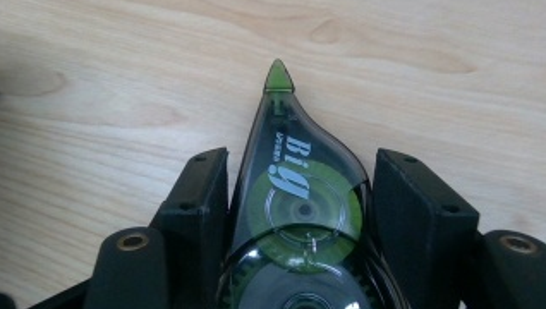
What's the distance between the spot at x=406, y=103 and the spot at x=428, y=69 (cm)? Tell me briefly.
About 2.0 centimeters.

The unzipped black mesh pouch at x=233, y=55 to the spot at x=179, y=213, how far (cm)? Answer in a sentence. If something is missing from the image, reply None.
None

Locate a correction tape dispenser and estimate the distance from the camera (cm). If something is missing from the image, reply None.
x=299, y=241, 7.9 centimeters

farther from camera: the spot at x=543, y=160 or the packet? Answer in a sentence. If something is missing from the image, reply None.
None

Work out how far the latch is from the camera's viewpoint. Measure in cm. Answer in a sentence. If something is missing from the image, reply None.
None

